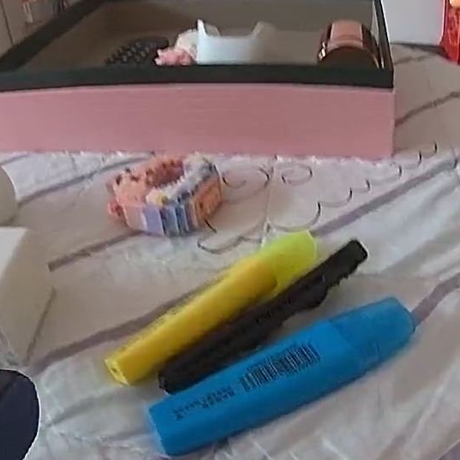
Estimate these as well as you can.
Edge to edge, the blue marker seen at [329, 354] spans 0.024 m.
In the real scene, the pink box seen at [52, 95] and the blue marker seen at [329, 354] are separated by 0.244 m, point to point.
Seen from the camera, the yellow highlighter seen at [257, 277] lies at a depth of 0.212 m.
